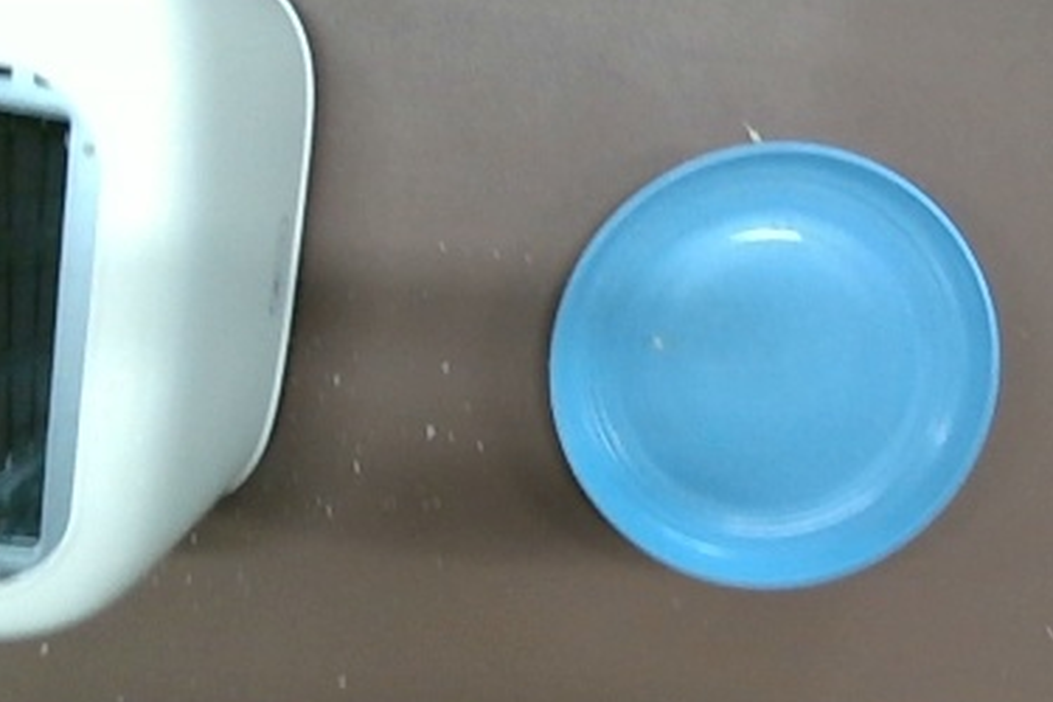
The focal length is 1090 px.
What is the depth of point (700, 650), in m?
0.525
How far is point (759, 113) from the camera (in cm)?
47.9
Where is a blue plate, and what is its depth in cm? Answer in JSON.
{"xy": [779, 335], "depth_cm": 49.2}
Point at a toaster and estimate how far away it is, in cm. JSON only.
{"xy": [40, 102], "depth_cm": 29.8}
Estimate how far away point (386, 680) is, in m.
0.510
